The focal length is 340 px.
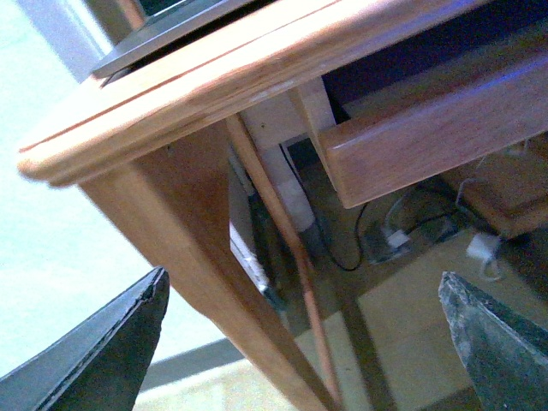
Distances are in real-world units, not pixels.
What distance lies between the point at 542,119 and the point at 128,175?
0.217 meters

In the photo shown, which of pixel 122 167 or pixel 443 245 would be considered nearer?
pixel 122 167

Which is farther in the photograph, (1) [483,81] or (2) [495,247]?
(2) [495,247]

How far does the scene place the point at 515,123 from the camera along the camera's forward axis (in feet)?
0.577

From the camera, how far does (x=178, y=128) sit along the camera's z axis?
0.494 ft

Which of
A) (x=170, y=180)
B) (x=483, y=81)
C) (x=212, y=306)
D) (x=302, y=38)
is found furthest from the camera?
(x=212, y=306)

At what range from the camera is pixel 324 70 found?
14.5 centimetres

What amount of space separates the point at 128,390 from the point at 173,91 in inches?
4.40

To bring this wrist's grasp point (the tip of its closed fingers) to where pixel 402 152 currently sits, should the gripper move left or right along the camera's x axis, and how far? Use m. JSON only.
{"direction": "right", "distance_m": 0.059}

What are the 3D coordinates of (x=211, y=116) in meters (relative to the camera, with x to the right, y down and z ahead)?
(-0.027, -0.041, 0.150)

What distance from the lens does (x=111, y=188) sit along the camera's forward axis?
0.592 feet

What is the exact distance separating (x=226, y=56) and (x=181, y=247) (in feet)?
0.401

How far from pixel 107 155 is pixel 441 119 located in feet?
0.530

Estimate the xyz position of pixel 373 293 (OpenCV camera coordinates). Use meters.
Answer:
(0.256, 0.211, 0.871)

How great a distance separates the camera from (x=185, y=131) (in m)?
0.153

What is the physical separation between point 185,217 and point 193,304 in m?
0.077

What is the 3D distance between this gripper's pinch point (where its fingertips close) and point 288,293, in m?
0.903

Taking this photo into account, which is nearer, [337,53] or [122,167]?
[337,53]

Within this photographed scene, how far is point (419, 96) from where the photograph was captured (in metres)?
0.175

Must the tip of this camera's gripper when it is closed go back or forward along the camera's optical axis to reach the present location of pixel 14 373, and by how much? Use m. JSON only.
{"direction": "back", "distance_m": 0.041}

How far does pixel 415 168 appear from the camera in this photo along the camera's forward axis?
0.607 feet

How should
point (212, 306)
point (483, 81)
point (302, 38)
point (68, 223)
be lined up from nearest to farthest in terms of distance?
point (302, 38), point (483, 81), point (212, 306), point (68, 223)

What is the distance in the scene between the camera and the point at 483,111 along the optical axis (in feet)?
0.560

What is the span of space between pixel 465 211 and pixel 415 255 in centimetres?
18.1

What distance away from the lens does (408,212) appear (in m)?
1.009

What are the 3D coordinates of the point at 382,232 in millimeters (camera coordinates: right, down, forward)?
(314, 64, 986)

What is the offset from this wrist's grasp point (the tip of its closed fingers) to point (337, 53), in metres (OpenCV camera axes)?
(0.017, -0.086, 0.038)
